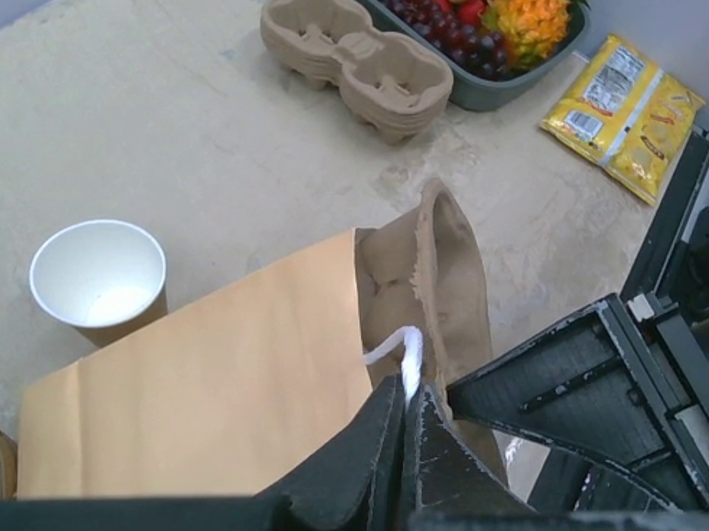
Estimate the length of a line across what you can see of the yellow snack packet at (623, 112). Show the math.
Actual size ≈ 16.1 cm
Edges: (578, 80), (678, 151)
Size in the image = √((678 - 578)² + (151 - 80)²) = 123 px
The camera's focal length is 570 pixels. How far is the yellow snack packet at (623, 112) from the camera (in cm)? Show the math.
Distance = focal length × actual size / size in the image = 570 × 16.1 / 123 = 74.6 cm
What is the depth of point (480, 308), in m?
0.294
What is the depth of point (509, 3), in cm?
65.9
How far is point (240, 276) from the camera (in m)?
0.525
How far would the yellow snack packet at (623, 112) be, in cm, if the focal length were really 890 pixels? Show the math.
Distance = focal length × actual size / size in the image = 890 × 16.1 / 123 = 116.5 cm
